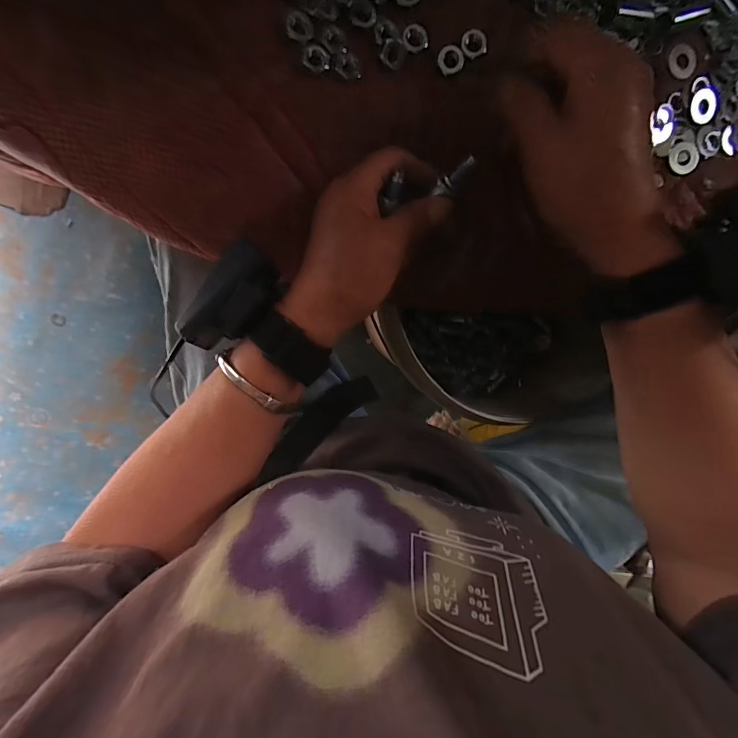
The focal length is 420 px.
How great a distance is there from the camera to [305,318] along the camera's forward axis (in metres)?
0.242

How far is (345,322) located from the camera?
0.244 m

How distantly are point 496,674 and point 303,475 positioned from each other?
13.5 cm

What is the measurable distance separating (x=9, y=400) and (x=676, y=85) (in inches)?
37.16

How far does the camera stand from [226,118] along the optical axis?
247 millimetres

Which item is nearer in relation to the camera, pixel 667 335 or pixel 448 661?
pixel 448 661

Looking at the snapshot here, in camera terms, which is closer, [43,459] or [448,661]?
[448,661]

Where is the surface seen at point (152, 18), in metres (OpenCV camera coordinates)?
(-0.119, -0.192, 0.229)

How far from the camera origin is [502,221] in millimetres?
294

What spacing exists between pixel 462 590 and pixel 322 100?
0.281 metres

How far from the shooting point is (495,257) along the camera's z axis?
330mm

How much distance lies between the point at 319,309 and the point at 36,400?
71.0 centimetres

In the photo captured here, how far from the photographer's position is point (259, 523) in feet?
0.706

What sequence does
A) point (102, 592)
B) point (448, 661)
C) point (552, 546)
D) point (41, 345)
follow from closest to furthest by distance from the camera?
1. point (448, 661)
2. point (102, 592)
3. point (552, 546)
4. point (41, 345)

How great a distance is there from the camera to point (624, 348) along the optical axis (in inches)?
9.26

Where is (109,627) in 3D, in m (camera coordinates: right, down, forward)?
(-0.110, 0.109, 0.177)

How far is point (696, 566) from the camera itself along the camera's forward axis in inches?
9.08

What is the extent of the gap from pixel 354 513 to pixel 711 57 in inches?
15.51

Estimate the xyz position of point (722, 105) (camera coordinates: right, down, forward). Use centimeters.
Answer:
(25.6, -19.1, 30.1)

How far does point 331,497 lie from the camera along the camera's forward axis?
0.740ft

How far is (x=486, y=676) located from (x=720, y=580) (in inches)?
5.86

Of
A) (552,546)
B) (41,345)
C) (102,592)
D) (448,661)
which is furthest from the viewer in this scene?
(41,345)

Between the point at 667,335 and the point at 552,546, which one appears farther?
the point at 552,546
